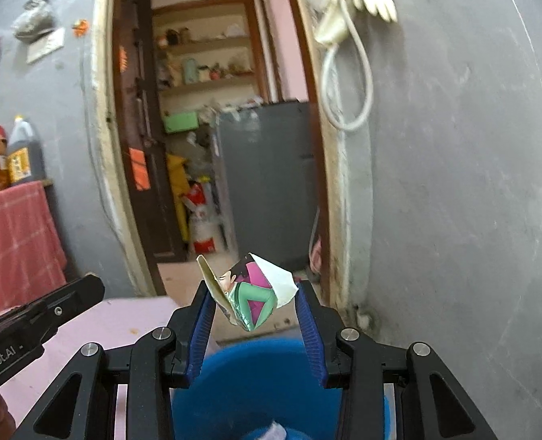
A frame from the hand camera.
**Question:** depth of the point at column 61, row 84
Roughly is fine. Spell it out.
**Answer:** four hundred eighty-three millimetres

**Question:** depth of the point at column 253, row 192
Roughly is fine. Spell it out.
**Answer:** one thousand one hundred eleven millimetres

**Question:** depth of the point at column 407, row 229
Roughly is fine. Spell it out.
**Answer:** six hundred forty-nine millimetres

